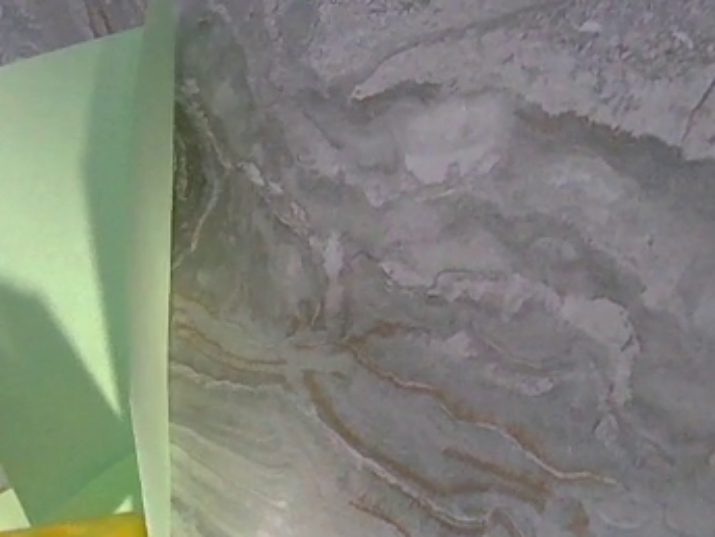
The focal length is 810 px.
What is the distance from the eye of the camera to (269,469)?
0.188 m

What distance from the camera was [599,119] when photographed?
0.436 feet

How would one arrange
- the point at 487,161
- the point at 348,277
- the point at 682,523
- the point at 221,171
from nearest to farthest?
the point at 682,523 → the point at 487,161 → the point at 348,277 → the point at 221,171

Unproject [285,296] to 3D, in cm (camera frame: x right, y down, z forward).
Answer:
(-1.6, 0.6, 18.4)

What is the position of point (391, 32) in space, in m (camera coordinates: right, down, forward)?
(0.007, -0.046, 0.162)

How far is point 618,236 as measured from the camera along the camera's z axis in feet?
0.430

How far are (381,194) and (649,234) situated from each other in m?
0.055

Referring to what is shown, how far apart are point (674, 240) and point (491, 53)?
0.153ft

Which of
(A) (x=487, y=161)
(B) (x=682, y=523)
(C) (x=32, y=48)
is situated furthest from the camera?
(C) (x=32, y=48)

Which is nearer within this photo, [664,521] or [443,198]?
[664,521]

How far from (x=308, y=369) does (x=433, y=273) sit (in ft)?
0.132

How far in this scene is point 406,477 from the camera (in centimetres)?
16.1

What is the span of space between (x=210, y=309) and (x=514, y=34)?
10.0 cm

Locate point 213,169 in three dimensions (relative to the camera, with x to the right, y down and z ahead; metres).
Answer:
(-0.036, -0.024, 0.201)

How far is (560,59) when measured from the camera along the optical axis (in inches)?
5.42

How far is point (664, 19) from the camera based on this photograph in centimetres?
12.6

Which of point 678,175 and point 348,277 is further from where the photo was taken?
point 348,277

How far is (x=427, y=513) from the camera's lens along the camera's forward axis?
0.157 metres

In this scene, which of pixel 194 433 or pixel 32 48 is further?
pixel 32 48

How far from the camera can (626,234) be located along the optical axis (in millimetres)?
130

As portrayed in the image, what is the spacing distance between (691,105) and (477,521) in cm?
8.0

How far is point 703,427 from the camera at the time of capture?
0.122 metres

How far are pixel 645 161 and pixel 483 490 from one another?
2.53 inches
